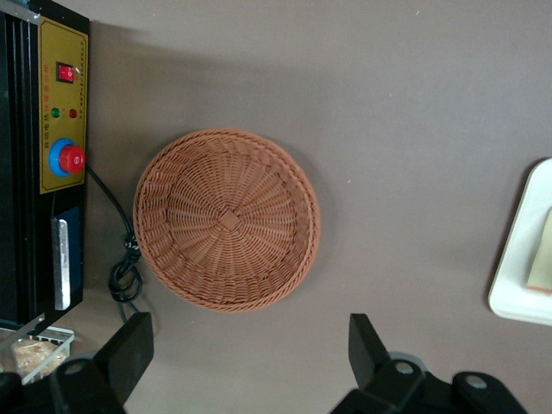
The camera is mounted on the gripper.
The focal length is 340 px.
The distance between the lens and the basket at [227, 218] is 552mm.
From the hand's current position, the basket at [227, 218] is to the left.
